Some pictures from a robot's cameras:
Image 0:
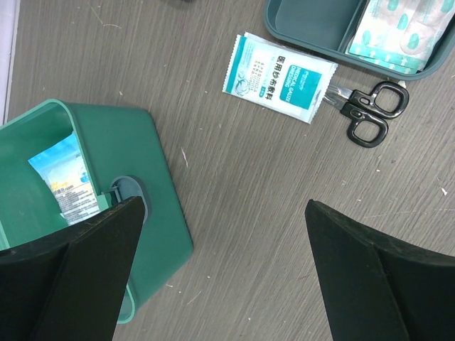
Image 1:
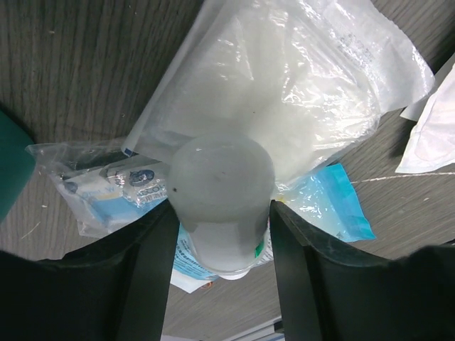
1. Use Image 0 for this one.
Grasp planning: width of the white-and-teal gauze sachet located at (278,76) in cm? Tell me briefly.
It measures about 6.0 cm.
